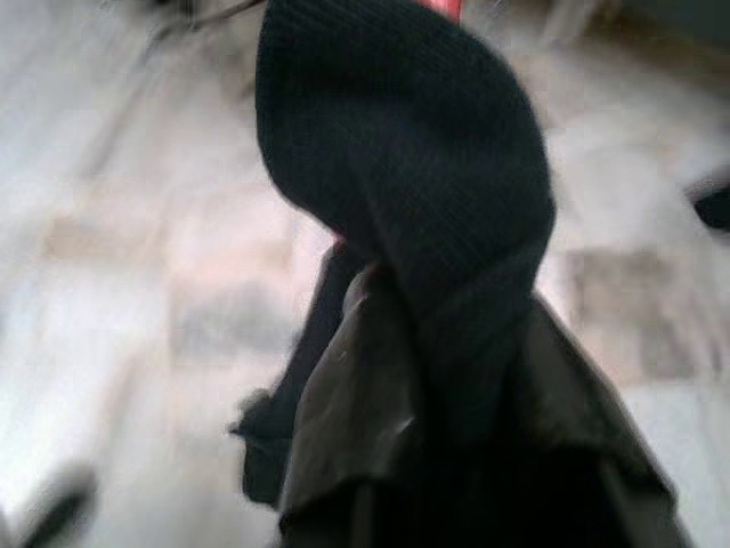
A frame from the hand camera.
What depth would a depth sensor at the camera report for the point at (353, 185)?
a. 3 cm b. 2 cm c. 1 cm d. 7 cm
d. 7 cm
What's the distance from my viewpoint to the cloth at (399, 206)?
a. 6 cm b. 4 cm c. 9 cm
a. 6 cm
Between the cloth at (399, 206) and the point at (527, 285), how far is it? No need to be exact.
2 cm.
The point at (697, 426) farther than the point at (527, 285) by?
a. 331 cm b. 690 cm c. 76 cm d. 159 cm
c. 76 cm
